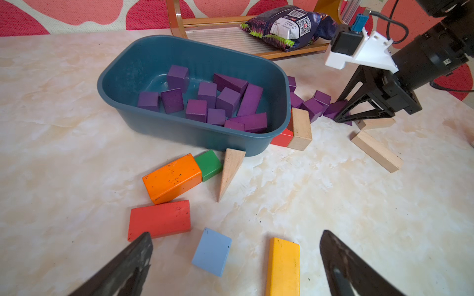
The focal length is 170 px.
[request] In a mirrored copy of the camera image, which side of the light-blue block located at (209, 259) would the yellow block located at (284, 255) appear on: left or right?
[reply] left
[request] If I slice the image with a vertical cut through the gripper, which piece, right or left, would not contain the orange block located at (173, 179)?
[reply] right
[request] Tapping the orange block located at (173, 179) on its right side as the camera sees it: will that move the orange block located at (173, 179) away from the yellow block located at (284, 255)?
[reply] yes
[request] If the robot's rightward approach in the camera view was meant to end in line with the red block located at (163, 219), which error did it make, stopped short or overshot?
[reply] overshot
